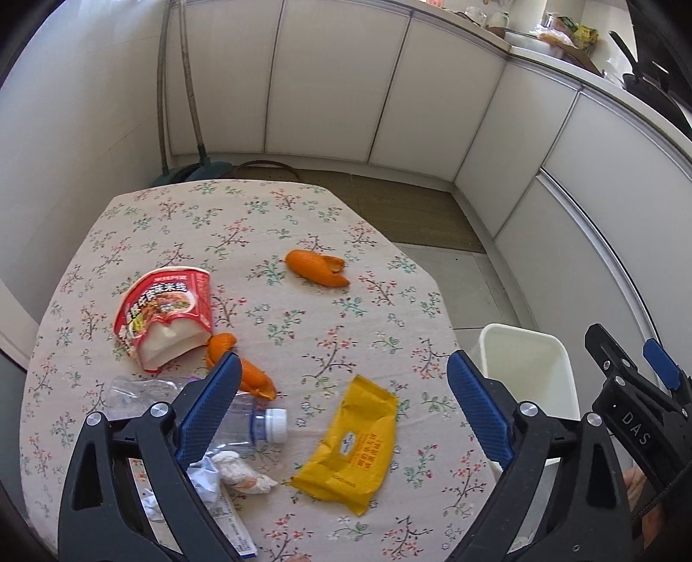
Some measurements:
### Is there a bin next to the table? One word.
Yes

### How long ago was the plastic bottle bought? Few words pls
Can't tell from the photo

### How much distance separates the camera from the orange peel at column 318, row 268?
33.5 cm

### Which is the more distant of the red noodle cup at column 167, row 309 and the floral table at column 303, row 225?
the floral table

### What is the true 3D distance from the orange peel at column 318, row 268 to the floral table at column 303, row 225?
10.2 cm

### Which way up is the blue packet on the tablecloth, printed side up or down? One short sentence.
The packet with printing facing up is yellow, not blue.

